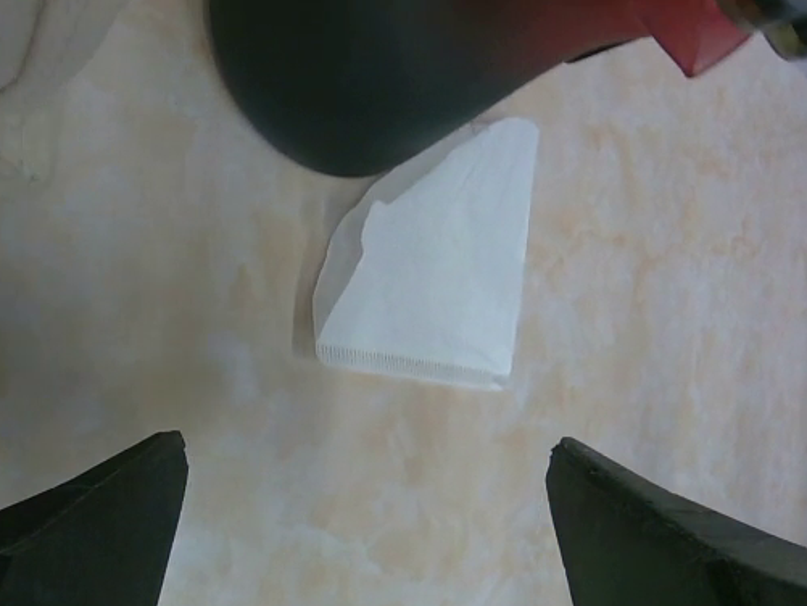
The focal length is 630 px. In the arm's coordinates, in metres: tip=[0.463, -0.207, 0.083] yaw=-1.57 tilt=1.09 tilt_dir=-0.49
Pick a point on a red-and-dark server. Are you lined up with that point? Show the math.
Red-and-dark server: at (364, 58)
Spot straight below the gripper: (231, 439)
Gap right in the image: about 0.007 m
Gap up in the image: about 0.100 m
Image right, in the arm's axes = (cos(yaw), sin(yaw)) = (cos(-1.57), sin(-1.57)) = (0.001, -1.000)
Image up, in the arm's axes = (-sin(yaw), cos(yaw)) = (1.000, 0.001)
Move = gap right * image right + gap up * image up = 0.007 * (0.001, -1.000) + 0.100 * (1.000, 0.001) = (0.100, -0.007) m
Target = tip + move = (0.463, -0.207) + (0.100, -0.007) = (0.563, -0.214) m
Distance to move = sqrt(0.100^2 + (-0.007)^2) = 0.100 m
Lined up (within 0.02 m)? 0.100 >= 0.02, so no
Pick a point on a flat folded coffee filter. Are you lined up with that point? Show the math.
Flat folded coffee filter: at (430, 268)
Spot straight below the gripper: (231, 439)
Gap right in the image: about 0.077 m
Gap up in the image: about 0.061 m
Image right, in the arm's axes = (cos(yaw), sin(yaw)) = (cos(-1.57), sin(-1.57)) = (0.001, -1.000)
Image up, in the arm's axes = (-sin(yaw), cos(yaw)) = (1.000, 0.001)
Move = gap right * image right + gap up * image up = 0.077 * (0.001, -1.000) + 0.061 * (1.000, 0.001) = (0.061, -0.077) m
Target = tip + move = (0.463, -0.207) + (0.061, -0.077) = (0.524, -0.284) m
Distance to move = sqrt(0.061^2 + (-0.077)^2) = 0.098 m
Lined up (within 0.02 m)? 0.098 >= 0.02, so no
